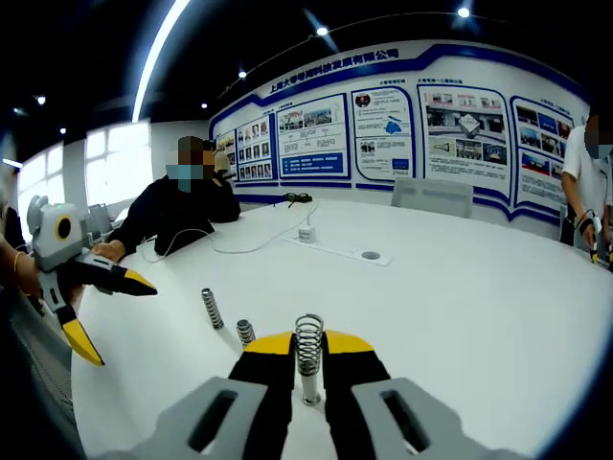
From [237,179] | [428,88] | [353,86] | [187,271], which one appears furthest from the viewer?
[237,179]

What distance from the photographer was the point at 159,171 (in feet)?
11.228

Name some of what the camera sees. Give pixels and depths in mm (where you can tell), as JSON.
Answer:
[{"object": "spring", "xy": [306, 343]}, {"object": "seated person", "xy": [183, 205], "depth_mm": 554}]

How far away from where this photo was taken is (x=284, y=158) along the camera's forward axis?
282.3 centimetres

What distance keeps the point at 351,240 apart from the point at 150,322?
0.483 meters

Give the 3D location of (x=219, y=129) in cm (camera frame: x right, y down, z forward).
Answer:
(-201.8, -238.9, 371.7)

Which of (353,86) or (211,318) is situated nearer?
(211,318)

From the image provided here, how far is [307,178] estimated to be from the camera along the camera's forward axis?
2681 millimetres

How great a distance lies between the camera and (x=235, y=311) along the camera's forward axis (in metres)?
0.262

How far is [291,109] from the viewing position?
2.451 meters

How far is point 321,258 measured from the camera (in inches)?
16.72

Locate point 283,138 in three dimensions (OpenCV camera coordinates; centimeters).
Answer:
(-38.6, -145.0, 270.6)

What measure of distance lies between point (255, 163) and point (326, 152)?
1484 millimetres

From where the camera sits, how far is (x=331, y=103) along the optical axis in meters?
2.059

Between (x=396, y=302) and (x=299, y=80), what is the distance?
9.878 ft

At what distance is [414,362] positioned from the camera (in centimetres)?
16.2

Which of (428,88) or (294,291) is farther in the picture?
(428,88)

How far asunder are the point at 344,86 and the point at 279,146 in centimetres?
134.2
